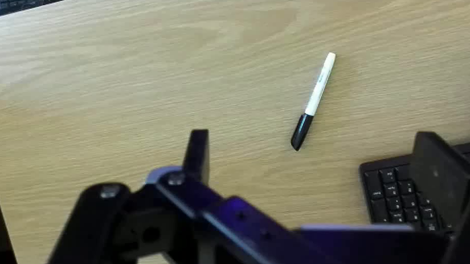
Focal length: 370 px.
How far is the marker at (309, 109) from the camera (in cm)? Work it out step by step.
True size: about 13.9 cm
Edge pixels: (294, 147), (333, 53)
Apparent size = sqrt((333 - 294)^2 + (147 - 53)^2) = 102 px
Depth = focal length * true size / apparent size = 370 * 13.9 / 102 = 50.4 cm
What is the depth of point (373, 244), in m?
0.09
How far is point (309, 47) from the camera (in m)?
0.50
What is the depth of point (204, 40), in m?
0.52
